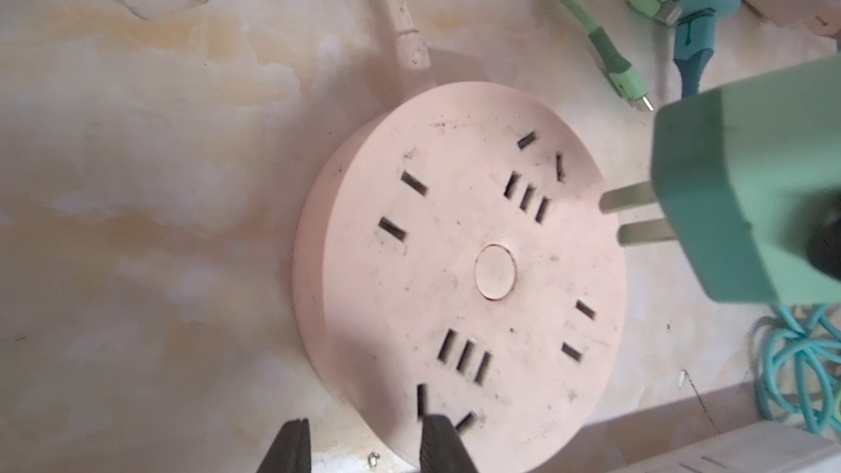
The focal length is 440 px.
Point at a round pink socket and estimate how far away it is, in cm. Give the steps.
Position in the image: (462, 298)
Edges: (346, 402), (591, 157)
Size in the image = √((591 - 346)² + (402 - 157)²) = 346 px
True size ≈ 10.0 cm
Distance from the camera = focal length × true size / size in the image = 440 × 10.0 / 346 = 12.7 cm
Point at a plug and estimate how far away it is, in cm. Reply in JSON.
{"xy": [789, 201], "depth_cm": 7.6}
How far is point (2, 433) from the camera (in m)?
0.100
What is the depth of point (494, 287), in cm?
12.2
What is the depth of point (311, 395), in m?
0.127
